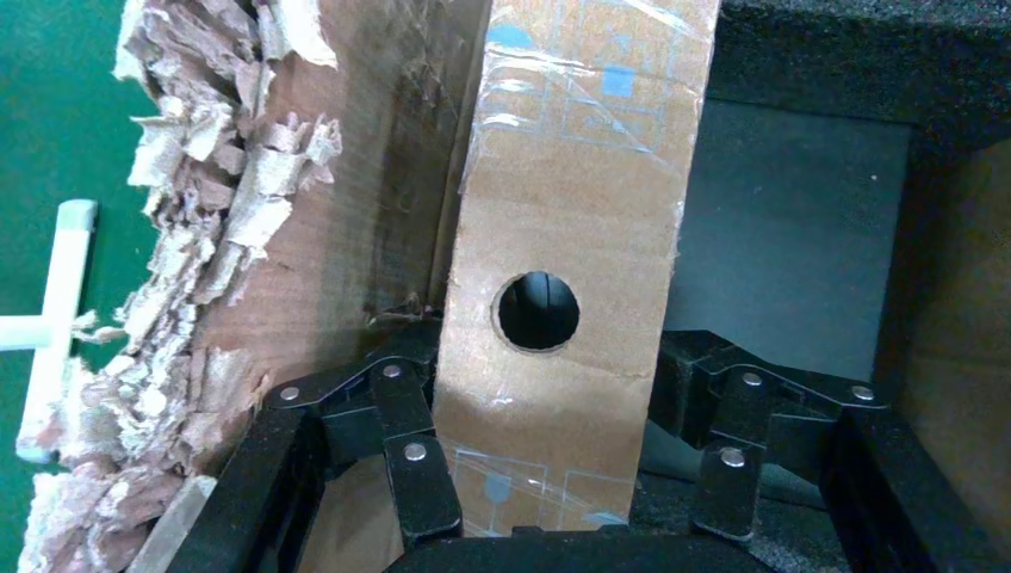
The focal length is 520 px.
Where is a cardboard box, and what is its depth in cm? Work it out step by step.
Position in the image: (595, 72)
Endpoints: (456, 245), (669, 279)
Span in pixels = √((669 − 456)² + (279 − 245)²) = 216 px
Actual span ≈ 5.1 cm
Depth = focal length × actual span ÷ span in pixels = 520 × 5.1 ÷ 216 = 12.3 cm
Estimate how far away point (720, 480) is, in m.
0.086
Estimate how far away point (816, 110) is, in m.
0.282
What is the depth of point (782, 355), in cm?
29.3
